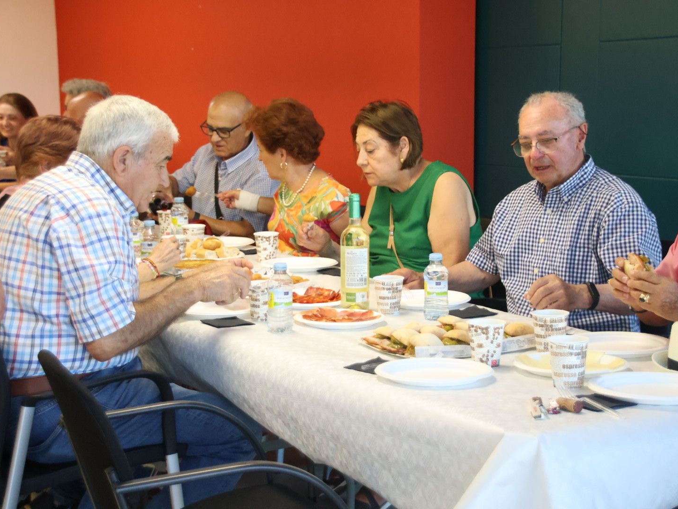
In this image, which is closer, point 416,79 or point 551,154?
point 551,154

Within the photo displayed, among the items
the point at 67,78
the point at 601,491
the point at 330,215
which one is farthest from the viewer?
the point at 67,78

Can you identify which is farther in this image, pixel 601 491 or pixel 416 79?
pixel 416 79

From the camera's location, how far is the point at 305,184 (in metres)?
3.68

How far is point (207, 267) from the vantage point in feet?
7.39

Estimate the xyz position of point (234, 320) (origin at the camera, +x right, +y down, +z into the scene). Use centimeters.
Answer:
(-30, 19, 218)

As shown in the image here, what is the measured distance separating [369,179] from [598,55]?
1497mm

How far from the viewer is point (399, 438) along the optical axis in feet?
4.75

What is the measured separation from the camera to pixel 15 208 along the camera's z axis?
193 cm

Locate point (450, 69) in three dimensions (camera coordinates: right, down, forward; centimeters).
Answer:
(63, -104, 427)

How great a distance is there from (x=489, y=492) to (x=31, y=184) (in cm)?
140

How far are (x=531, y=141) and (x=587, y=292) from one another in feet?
1.99

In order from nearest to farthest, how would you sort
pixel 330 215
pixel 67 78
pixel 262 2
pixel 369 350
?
pixel 369 350, pixel 330 215, pixel 262 2, pixel 67 78

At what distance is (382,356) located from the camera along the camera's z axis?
5.86ft

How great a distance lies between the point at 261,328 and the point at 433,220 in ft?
3.81

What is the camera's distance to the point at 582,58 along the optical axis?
391cm

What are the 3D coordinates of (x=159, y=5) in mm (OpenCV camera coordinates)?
(-1594, -2203, 6717)

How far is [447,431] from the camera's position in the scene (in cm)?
136

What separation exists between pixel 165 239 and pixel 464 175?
2.17 metres

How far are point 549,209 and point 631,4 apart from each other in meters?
1.60

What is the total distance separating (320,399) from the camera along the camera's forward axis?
1.63m

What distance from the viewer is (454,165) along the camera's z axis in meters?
4.44

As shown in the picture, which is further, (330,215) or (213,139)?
(213,139)
